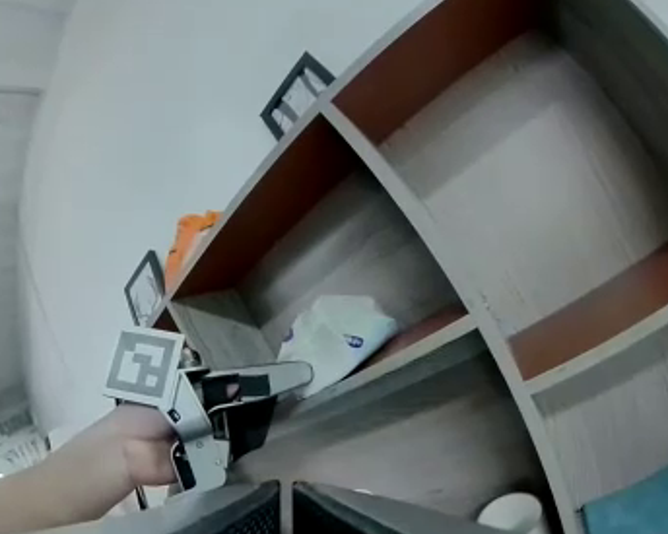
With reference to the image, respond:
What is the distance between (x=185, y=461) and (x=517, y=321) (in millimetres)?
366

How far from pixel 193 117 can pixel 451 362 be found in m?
0.582

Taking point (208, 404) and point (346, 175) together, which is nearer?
point (208, 404)

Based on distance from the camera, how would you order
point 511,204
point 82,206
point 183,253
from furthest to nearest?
point 82,206 → point 183,253 → point 511,204

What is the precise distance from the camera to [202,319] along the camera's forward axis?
38.9 cm

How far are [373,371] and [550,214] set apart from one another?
0.818 feet

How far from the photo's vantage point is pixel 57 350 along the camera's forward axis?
1101 mm

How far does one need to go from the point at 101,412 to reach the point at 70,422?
87.8cm

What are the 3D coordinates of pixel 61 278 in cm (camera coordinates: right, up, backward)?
(-110.8, 2.1, -91.5)

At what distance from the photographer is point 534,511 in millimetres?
228

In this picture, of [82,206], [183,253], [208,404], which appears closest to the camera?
[208,404]

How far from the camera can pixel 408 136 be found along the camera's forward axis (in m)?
0.346

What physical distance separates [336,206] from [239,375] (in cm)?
25.3

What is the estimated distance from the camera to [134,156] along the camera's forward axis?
0.594 meters

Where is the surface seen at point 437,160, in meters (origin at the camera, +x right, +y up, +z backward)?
(0.117, 0.123, -0.335)

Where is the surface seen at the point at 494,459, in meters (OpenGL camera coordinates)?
(0.221, -0.235, -0.309)

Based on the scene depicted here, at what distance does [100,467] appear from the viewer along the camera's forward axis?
0.148 meters

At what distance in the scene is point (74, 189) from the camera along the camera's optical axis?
2.541 ft

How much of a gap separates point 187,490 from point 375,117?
0.398m

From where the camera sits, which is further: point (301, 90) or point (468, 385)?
point (301, 90)

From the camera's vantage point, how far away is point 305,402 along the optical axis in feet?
0.900

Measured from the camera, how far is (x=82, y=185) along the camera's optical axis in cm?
74.3

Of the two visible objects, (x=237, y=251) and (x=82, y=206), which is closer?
(x=237, y=251)
